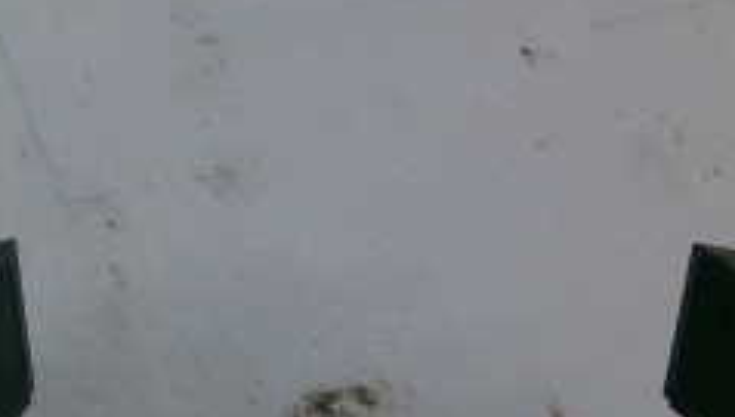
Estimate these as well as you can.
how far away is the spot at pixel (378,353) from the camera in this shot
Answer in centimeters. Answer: 16.7 centimeters.
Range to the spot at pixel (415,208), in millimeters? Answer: 197 millimeters.
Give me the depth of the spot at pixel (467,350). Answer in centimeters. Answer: 17.5 centimeters.
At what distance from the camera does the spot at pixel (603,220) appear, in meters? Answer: 0.214 meters.
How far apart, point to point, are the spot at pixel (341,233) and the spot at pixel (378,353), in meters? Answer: 0.036 meters.
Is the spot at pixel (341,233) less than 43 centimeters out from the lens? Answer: Yep.
